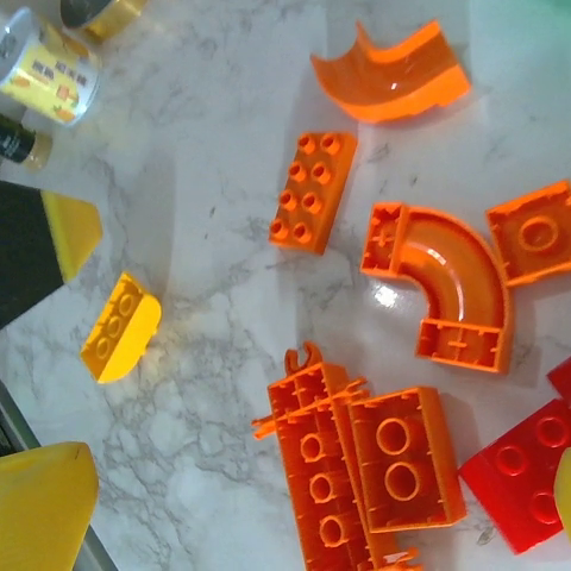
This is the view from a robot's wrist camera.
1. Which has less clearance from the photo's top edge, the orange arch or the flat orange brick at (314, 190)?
the orange arch
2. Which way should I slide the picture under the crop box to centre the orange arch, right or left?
left
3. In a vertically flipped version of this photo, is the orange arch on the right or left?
right
